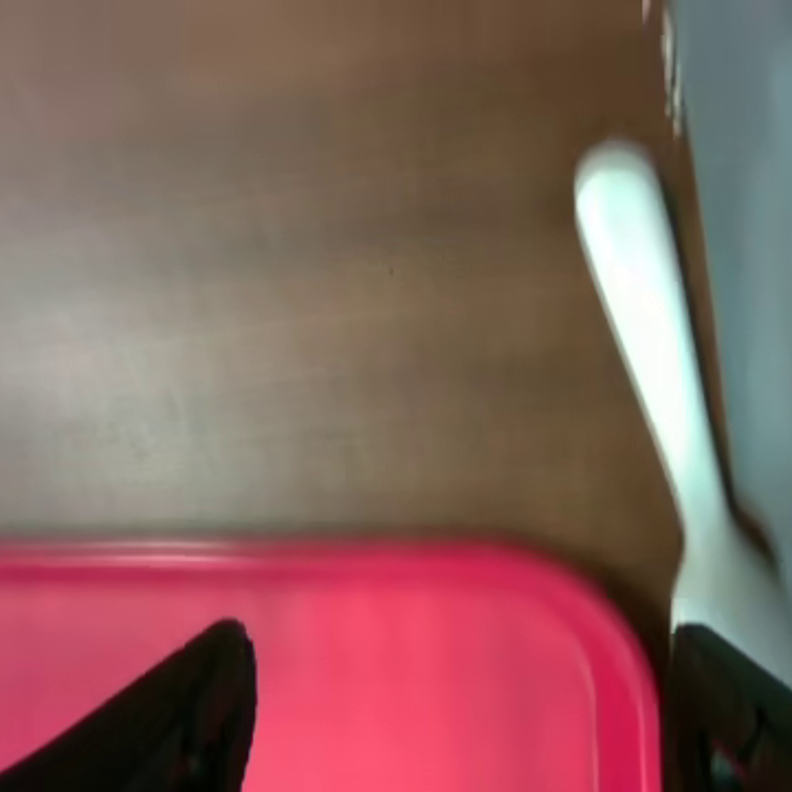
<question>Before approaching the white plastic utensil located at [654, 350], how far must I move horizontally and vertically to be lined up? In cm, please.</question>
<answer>Right: 5 cm, then up: 0 cm.</answer>
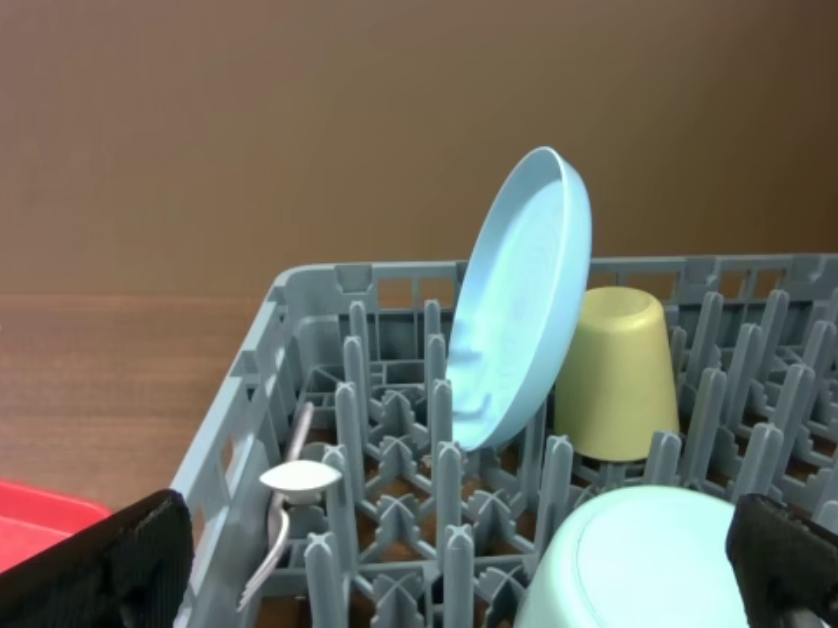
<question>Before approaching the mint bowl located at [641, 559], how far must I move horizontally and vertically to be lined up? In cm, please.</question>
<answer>Right: 6 cm, then down: 9 cm.</answer>
